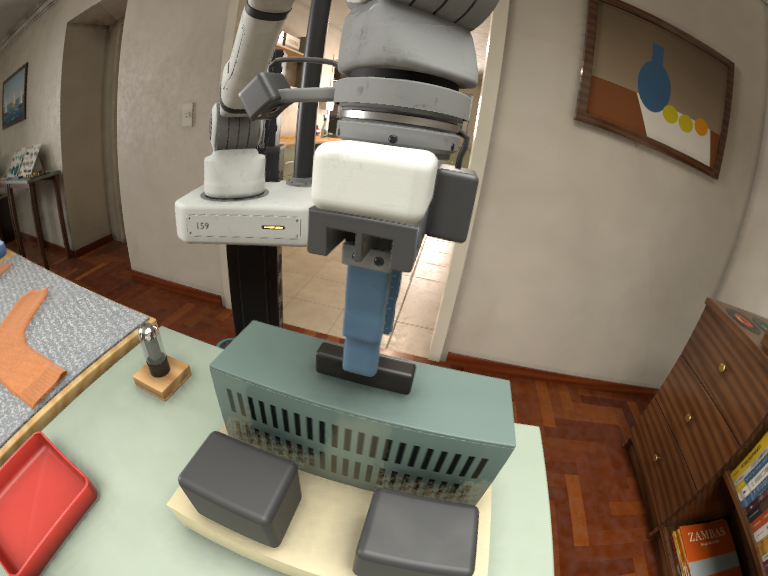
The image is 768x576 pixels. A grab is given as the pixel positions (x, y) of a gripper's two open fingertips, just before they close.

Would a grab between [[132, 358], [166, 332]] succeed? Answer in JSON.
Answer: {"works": true}

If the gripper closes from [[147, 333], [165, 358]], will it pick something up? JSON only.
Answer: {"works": true}

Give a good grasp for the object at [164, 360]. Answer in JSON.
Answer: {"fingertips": [[133, 347], [172, 347]]}

